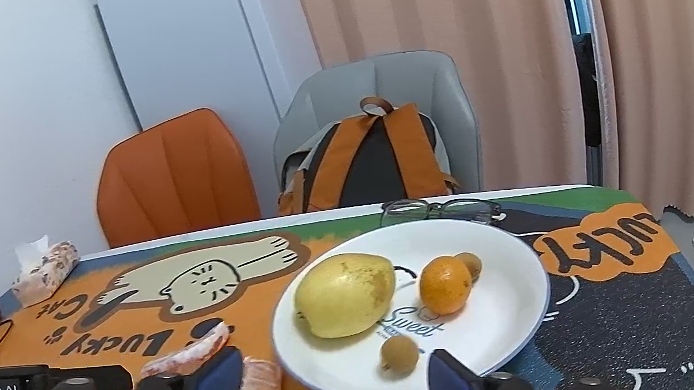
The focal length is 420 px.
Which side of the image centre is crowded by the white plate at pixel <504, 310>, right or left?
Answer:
right
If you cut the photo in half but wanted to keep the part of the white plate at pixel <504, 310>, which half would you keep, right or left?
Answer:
right
